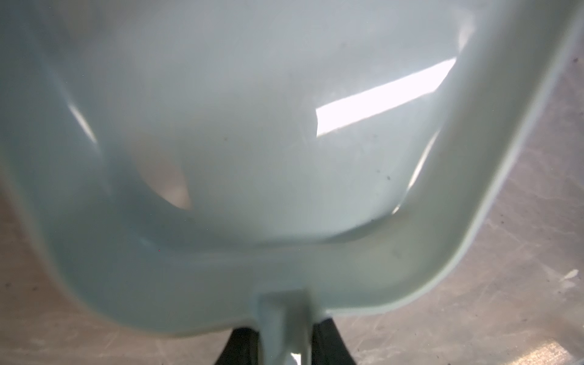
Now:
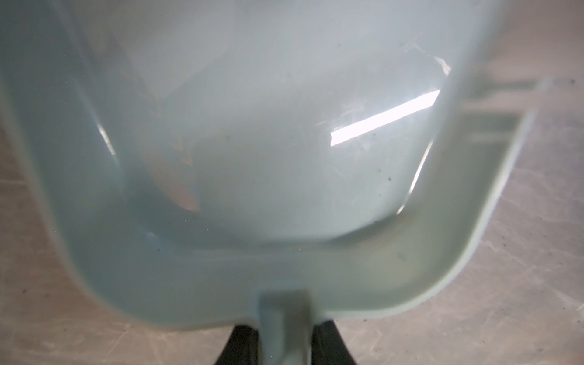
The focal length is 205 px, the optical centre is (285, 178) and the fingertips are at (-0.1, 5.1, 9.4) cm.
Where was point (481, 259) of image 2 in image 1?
[480, 237]
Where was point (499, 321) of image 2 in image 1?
[492, 295]
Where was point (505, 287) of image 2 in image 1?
[500, 263]
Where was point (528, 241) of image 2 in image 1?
[523, 219]
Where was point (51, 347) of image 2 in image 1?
[41, 344]
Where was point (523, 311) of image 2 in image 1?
[513, 285]
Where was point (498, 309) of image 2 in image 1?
[492, 284]
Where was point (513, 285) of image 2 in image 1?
[507, 261]
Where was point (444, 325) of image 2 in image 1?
[442, 301]
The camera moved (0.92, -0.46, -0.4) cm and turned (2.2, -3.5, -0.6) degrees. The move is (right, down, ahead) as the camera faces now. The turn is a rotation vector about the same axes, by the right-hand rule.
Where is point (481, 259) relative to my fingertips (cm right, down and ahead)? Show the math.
Same point in image 1: (480, 237)
Lens distortion: small
Without the rotation = (480, 237) rotated by (-2.2, 3.5, 0.6) degrees = (507, 252)
Disparity in x = 507 - 481 = 26 px
Pixels from centre = 507 - 285 = 222 px
Depth = (focal length × move right - pixels from centre × move ahead) / disparity = (205 × 0.92 - 222 × (-0.4)) / 26 = (188.6 - (-88.8)) / 26 = 277.4 / 26 = 10.7 cm
Right of the camera ≈ 10.3 cm
Down from the camera ≈ 4.0 cm
From the fingertips = (right, down, depth) - fingertips = (10.3, 4.0, 10.7) - (-0.1, 5.1, 9.4) = (10.4, -1.1, 1.3) cm
Would closing now pinch that exact spot? no
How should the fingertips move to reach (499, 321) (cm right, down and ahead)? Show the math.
Same point in image 1: (492, 295)
Lens distortion: small
Without the rotation = (492, 295) rotated by (-2.2, 3.5, 0.6) degrees = (523, 317)
Disparity in x = 523 - 499 = 24 px
Pixels from centre = 523 - 285 = 238 px
Depth = (focal length × move right - pixels from centre × move ahead) / disparity = (205 × 0.92 - 238 × (-0.4)) / 24 = (188.6 - (-95.2)) / 24 = 283.8 / 24 = 11.8 cm
Right of the camera ≈ 12.4 cm
Down from the camera ≈ 7.7 cm
From the fingertips = (right, down, depth) - fingertips = (12.4, 7.7, 11.8) - (-0.1, 5.1, 9.4) = (12.5, 2.6, 2.4) cm
Would closing now pinch that exact spot? no
